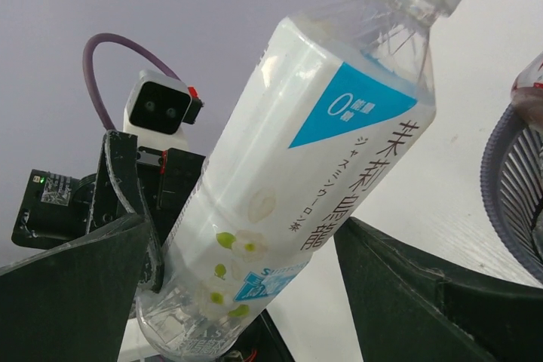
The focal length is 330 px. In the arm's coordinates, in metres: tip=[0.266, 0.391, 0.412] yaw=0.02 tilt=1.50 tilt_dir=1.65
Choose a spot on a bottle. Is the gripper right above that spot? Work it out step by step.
Bottle: at (333, 113)
Spot straight below the gripper: (240, 219)
Gap right in the picture ≈ 0.066 m
Gap up in the picture ≈ -0.003 m
Picture right, in the arm's axes = (cos(yaw), sin(yaw)) = (cos(0.02), sin(0.02)) = (1.000, 0.020)
Picture up, in the arm's axes = (-sin(yaw), cos(yaw)) = (-0.020, 1.000)
Move = gap right × picture right + gap up × picture up = 0.066 × (1.000, 0.020) + (-0.003) × (-0.020, 1.000) = (0.066, -0.002) m
Goal = tip + move = (0.266, 0.391) + (0.066, -0.002) = (0.332, 0.389) m
Length of the move = √(0.066² + (-0.002)²) = 0.066 m
Lined up (within 0.02 m)? 0.066 ≥ 0.02, so no
